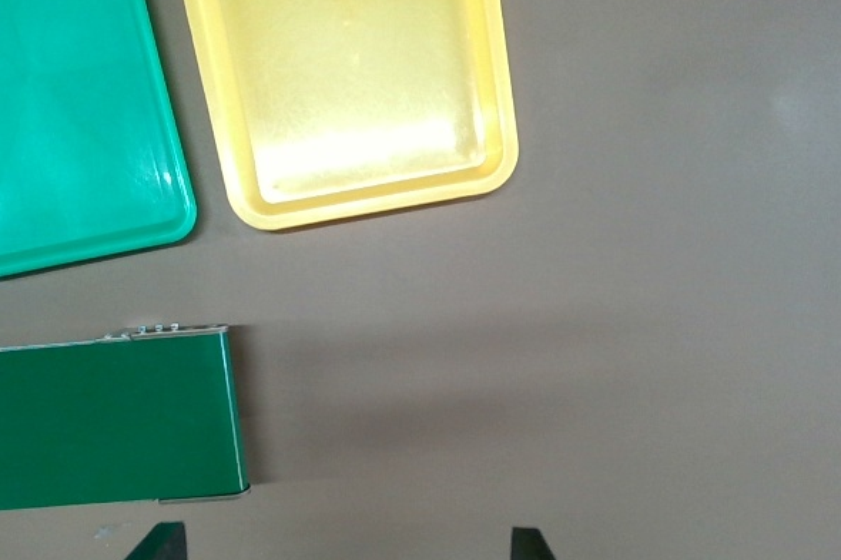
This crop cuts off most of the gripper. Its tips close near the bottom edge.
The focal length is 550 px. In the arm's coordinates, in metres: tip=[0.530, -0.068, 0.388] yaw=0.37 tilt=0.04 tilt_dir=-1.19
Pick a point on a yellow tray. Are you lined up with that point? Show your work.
Yellow tray: pixel (355, 106)
Spot straight below the gripper: (374, 339)
Offset right in the picture ≈ -0.014 m
Offset up in the picture ≈ 0.218 m
Picture right, in the arm's axes = (cos(yaw), sin(yaw)) = (cos(0.37), sin(0.37)) = (0.932, 0.362)
Picture up, in the arm's axes = (-sin(yaw), cos(yaw)) = (-0.362, 0.932)
Move = offset right × picture right + offset up × picture up = -0.014 × (0.932, 0.362) + 0.218 × (-0.362, 0.932) = (-0.092, 0.198) m
Target = tip + move = (0.530, -0.068) + (-0.092, 0.198) = (0.438, 0.130) m
Distance to move = √((-0.092)² + 0.198²) = 0.218 m
Lined up (within 0.02 m)? 0.218 ≥ 0.02, so no
